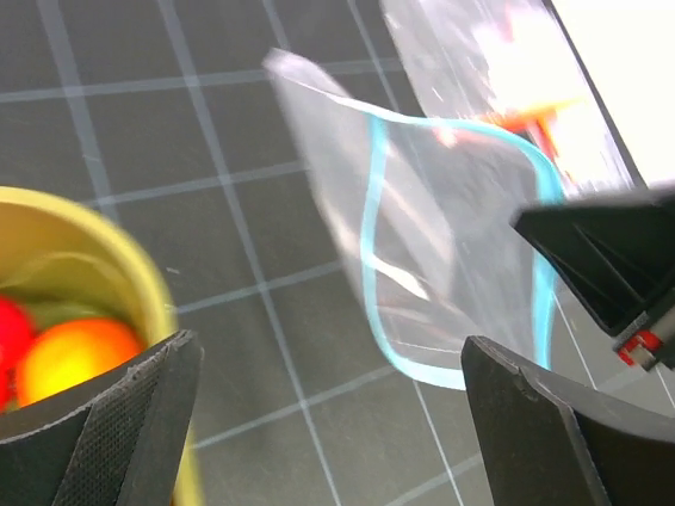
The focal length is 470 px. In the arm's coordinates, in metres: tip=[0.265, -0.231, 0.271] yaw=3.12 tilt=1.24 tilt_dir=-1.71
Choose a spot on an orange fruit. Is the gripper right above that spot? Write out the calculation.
Orange fruit: at (82, 349)
Spot straight below the gripper: (230, 413)
Offset right in the picture ~ -0.098 m
Offset up in the picture ~ 0.025 m
Picture right, in the arm's axes = (cos(yaw), sin(yaw)) = (cos(3.12), sin(3.12)) = (-1.000, 0.022)
Picture up, in the arm's axes = (-sin(yaw), cos(yaw)) = (-0.022, -1.000)
Move = offset right * picture right + offset up * picture up = -0.098 * (-1.000, 0.022) + 0.025 * (-0.022, -1.000) = (0.097, -0.027) m
Goal = tip + move = (0.265, -0.231) + (0.097, -0.027) = (0.362, -0.258) m
Length of the move = sqrt(0.097**2 + (-0.027)**2) = 0.101 m
Lined up (within 0.02 m)? 0.101 >= 0.02, so no
